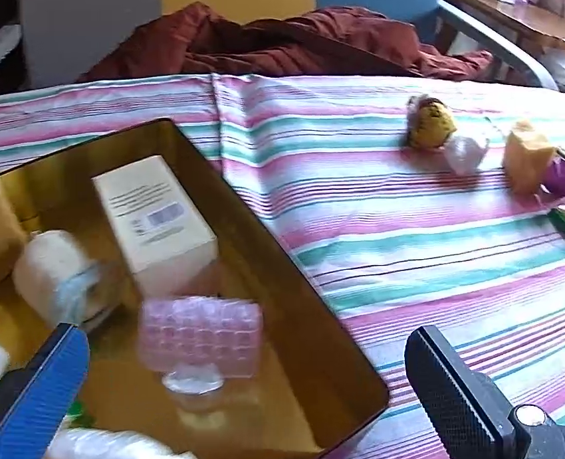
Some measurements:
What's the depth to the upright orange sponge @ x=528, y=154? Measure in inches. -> approximately 13.6 inches
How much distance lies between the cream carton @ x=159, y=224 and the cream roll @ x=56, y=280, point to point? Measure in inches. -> approximately 2.9 inches
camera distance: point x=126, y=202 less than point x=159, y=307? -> no
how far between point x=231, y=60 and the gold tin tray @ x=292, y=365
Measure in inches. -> approximately 18.5 inches
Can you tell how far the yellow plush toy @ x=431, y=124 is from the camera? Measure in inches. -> approximately 15.2 inches
